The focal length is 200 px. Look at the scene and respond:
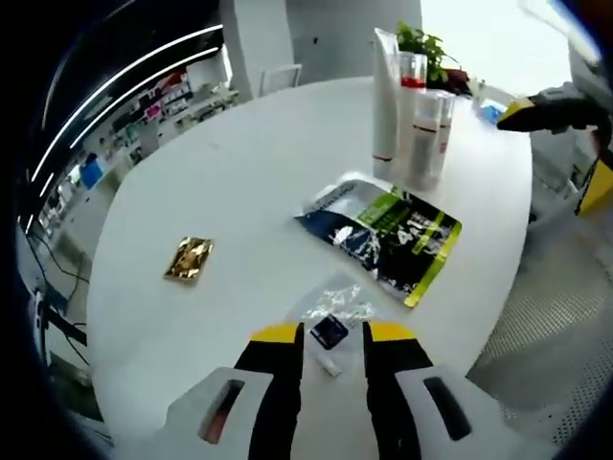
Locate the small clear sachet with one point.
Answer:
[333, 309]

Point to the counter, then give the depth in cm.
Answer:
(230, 172), 31.6 cm

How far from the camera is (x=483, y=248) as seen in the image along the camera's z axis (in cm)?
17.0

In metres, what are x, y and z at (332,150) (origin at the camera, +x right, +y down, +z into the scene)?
(0.010, -0.141, 0.317)

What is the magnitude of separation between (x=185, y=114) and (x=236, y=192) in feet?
7.398

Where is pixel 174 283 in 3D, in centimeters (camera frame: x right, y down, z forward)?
(-17.6, 5.4, 18.1)

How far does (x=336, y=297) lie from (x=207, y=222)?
0.647 ft

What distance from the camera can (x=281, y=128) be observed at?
0.426m

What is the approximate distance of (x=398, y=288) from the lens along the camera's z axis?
0.515 feet

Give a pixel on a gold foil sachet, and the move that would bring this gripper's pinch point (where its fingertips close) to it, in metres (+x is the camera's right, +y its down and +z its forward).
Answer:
(189, 258), offset (-0.162, -0.024, 0.077)

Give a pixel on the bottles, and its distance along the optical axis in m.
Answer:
[425, 124], 0.169 m

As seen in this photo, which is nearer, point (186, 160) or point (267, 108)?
point (186, 160)

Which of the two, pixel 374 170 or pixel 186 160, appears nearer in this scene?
pixel 374 170

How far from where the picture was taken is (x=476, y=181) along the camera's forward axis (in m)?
0.241

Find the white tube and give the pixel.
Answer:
(385, 97)

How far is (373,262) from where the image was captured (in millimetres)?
175

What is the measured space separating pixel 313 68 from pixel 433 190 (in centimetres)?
326.0

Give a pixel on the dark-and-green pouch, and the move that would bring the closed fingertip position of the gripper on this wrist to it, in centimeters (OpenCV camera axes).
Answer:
[384, 231], offset (5.9, -5.5, 6.9)

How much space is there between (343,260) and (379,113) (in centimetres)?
15.8

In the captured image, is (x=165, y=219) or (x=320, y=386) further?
(x=165, y=219)

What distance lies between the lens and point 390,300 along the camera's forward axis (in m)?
0.153

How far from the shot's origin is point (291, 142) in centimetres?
36.1

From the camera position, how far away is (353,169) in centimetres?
27.5
